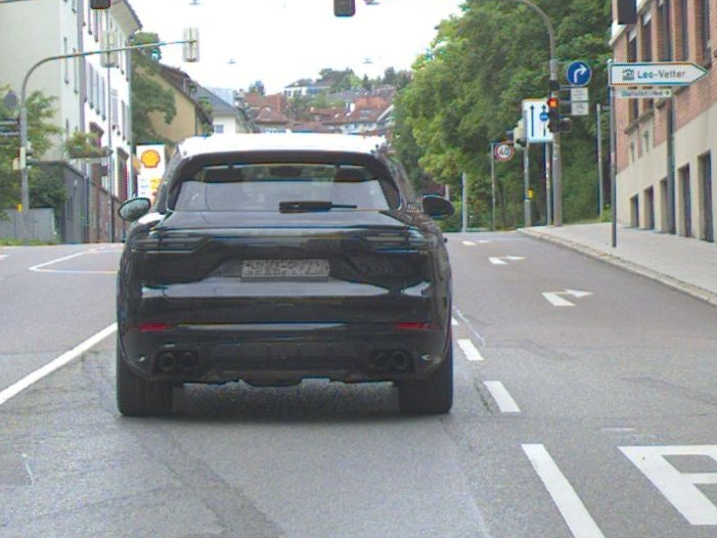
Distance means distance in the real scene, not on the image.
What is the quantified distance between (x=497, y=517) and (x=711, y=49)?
4628 cm

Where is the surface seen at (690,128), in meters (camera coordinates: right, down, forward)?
(6.69, -2.82, 70.50)

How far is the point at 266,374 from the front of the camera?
19.6 meters

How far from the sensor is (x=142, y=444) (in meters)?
18.9

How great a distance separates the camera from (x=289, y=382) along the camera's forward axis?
19.7 metres

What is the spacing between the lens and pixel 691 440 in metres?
18.8

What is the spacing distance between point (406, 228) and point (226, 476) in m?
3.18

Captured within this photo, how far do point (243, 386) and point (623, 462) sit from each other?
11.6 ft

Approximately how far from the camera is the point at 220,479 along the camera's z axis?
16.6m

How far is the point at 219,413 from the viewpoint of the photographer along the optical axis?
20528 millimetres

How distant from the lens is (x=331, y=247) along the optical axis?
19483 mm

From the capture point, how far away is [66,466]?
17553 mm

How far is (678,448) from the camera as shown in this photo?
18.2 metres

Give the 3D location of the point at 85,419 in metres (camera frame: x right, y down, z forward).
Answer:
(-1.58, 0.87, 20.38)

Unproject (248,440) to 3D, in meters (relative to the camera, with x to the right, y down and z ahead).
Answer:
(-0.59, 0.91, 18.85)
